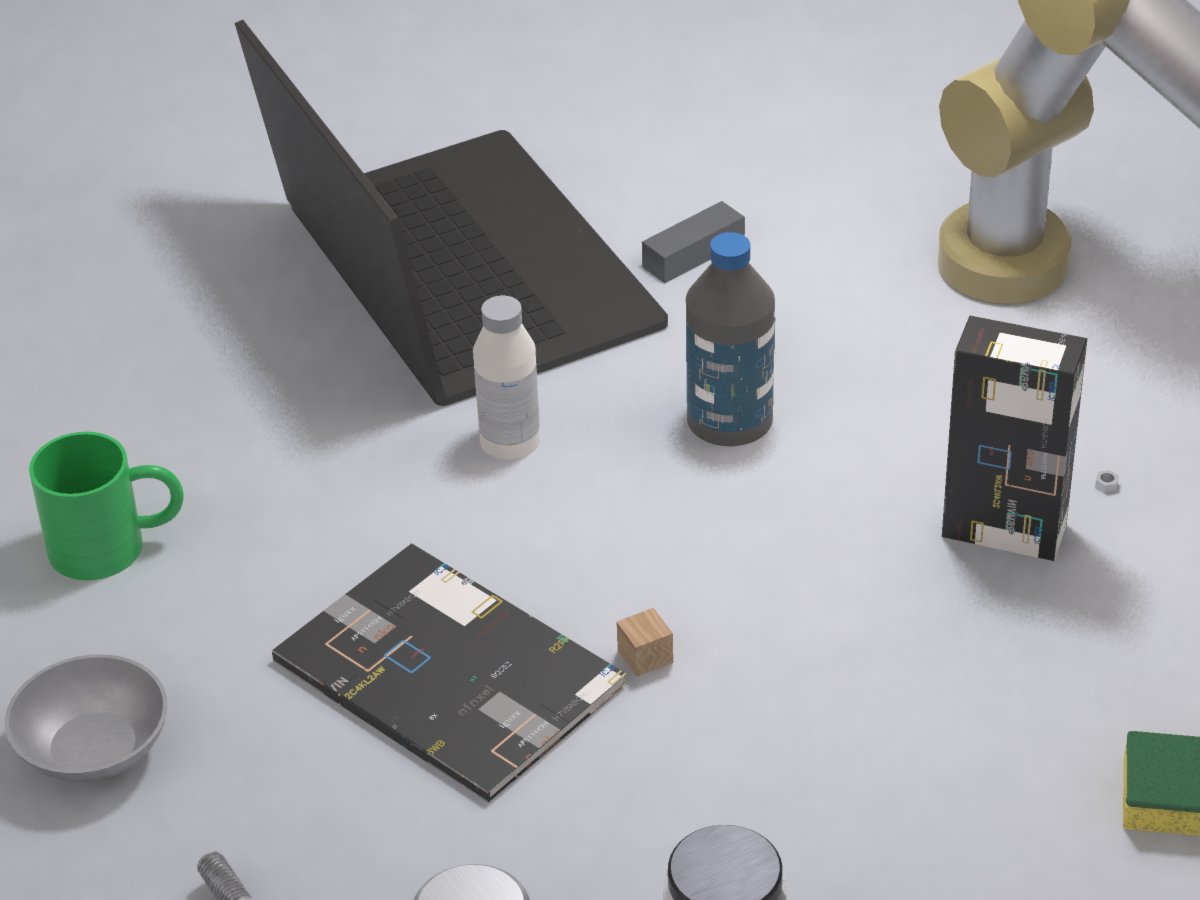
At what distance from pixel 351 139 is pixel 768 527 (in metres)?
0.628

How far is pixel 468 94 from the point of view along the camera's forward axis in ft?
8.424

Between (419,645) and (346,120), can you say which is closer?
(419,645)

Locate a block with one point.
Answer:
(689, 241)

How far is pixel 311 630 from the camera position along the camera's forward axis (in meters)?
2.039

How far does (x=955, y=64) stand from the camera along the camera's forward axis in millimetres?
2581

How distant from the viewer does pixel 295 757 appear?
196.2 centimetres

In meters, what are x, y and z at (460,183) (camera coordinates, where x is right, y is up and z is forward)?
(-0.122, 0.232, 2.444)

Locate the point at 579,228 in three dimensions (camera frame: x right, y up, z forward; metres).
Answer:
(-0.017, 0.189, 2.391)

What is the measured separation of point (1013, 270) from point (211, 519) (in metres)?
0.682

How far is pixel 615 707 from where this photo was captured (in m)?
1.989

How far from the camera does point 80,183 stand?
97.68 inches

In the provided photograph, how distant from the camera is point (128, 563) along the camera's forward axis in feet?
6.921

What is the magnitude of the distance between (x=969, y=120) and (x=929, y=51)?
385 millimetres

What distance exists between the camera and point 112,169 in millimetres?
2496

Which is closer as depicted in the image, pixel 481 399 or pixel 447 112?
pixel 481 399

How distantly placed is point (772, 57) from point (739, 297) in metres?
0.550

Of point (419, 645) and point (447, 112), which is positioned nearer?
point (419, 645)
